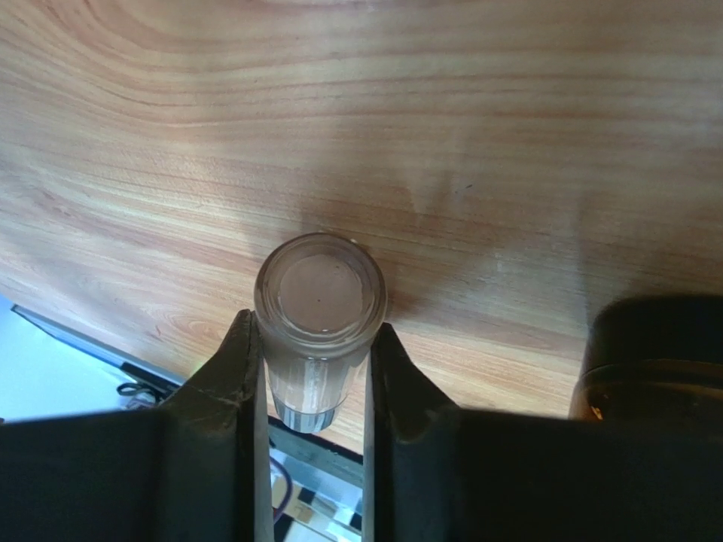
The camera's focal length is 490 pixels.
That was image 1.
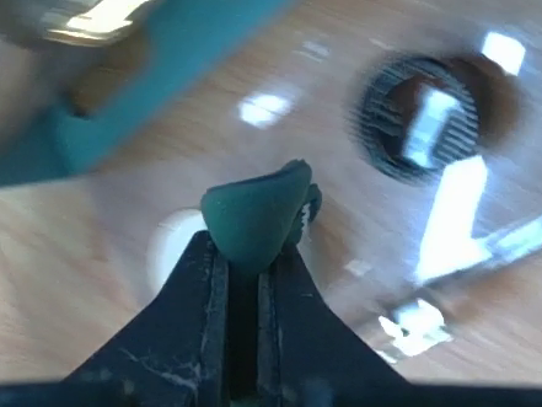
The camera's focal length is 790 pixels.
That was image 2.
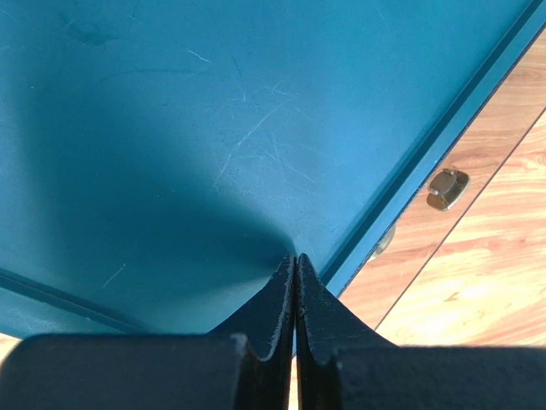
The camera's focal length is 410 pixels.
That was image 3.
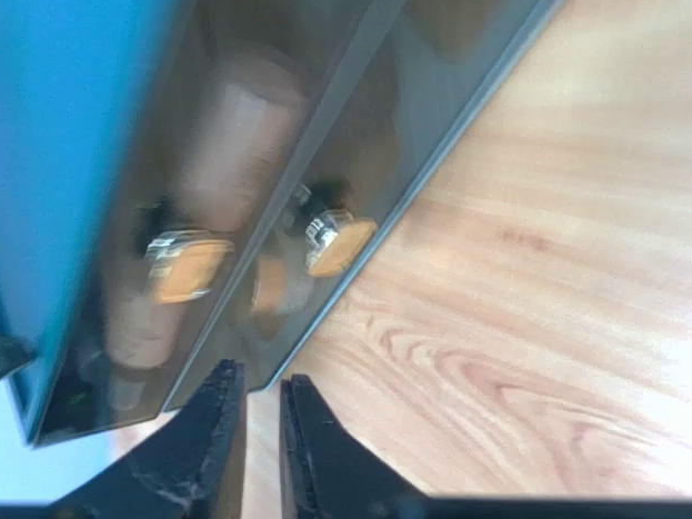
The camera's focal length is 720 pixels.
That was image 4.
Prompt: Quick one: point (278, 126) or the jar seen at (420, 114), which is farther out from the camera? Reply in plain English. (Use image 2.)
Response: Farther: point (278, 126)

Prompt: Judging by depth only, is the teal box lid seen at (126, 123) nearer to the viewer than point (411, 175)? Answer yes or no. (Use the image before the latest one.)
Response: Yes.

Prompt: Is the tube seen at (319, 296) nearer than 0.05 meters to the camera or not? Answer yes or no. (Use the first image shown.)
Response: No.

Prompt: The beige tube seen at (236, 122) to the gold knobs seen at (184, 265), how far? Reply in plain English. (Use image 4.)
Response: Best guess: 0.064 meters.

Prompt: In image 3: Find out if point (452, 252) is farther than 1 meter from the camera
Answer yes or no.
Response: No.

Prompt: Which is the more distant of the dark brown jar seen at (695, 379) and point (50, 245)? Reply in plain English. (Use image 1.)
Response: Point (50, 245) is deeper.

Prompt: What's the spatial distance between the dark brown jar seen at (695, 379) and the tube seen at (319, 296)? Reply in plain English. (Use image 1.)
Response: They're about 0.071 meters apart.

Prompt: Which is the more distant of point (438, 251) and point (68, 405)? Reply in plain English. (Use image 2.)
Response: Probably point (438, 251).

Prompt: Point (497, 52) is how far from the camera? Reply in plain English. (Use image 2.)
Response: Somewhere near 0.302 meters.

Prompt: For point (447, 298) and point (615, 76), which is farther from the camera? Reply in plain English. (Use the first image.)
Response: Point (447, 298), it's more distant.

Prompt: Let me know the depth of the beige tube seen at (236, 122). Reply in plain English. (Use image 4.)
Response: 0.254 meters.

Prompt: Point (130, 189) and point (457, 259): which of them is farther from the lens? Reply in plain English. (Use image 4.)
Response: Point (457, 259), by depth.

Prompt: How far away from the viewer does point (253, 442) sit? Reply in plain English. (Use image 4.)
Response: It's roughly 0.500 meters from the lens.

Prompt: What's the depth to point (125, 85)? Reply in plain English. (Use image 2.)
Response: About 0.399 meters.

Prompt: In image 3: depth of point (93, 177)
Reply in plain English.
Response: 0.116 meters or so.

